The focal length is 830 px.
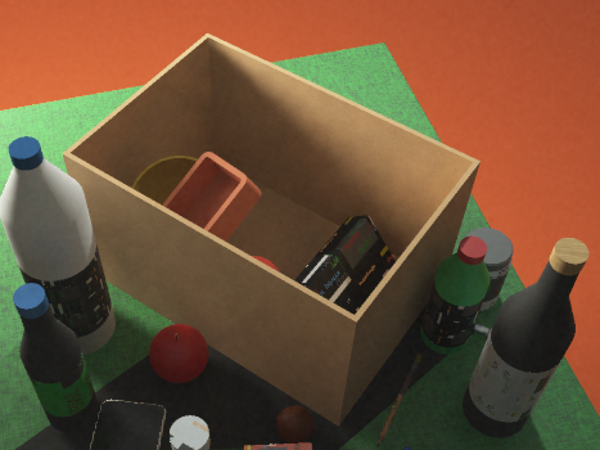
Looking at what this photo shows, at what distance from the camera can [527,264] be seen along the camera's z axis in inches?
89.15

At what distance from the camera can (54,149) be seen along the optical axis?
4.014 ft

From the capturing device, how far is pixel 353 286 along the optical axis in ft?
3.354

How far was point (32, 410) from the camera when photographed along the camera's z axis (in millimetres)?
951

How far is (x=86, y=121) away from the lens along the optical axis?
1.264 metres

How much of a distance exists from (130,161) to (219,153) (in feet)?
0.656

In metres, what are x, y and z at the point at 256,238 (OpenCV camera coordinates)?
(-0.059, 0.018, 1.125)

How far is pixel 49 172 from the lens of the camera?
0.813 meters

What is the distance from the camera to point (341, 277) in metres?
1.009

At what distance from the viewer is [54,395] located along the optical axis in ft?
2.837

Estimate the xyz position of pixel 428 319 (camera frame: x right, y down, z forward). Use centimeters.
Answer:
(15.5, 11.4, 100.0)

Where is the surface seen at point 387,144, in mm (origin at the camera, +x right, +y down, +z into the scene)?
(102, -94, 988)

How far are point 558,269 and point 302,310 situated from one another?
24.6 cm

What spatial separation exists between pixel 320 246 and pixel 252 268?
0.298 metres

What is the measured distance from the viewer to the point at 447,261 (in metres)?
0.940
